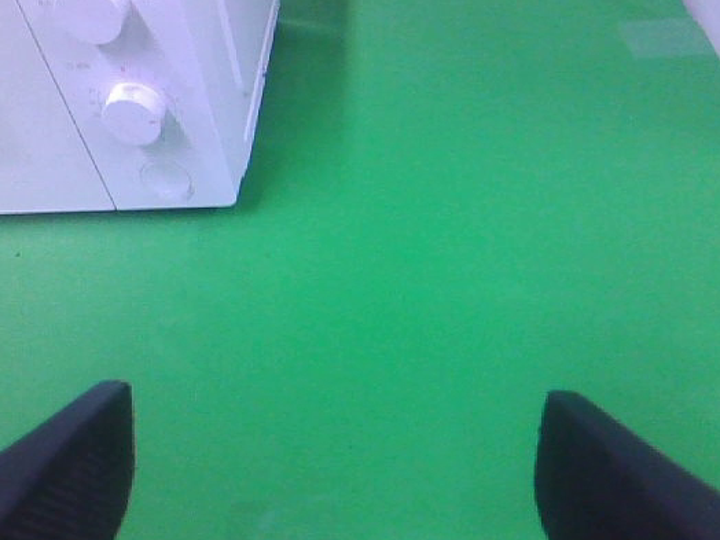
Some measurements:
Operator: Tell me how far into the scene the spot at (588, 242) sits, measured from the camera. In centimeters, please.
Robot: 48.4
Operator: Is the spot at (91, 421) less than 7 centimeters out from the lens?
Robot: no
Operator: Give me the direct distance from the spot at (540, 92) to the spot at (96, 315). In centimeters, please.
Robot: 39.6
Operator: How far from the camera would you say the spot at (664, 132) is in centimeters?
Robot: 54.7
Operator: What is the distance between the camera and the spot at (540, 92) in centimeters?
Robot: 58.5
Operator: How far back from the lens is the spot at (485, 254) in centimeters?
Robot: 48.2
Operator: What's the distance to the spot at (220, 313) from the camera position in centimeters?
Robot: 46.2
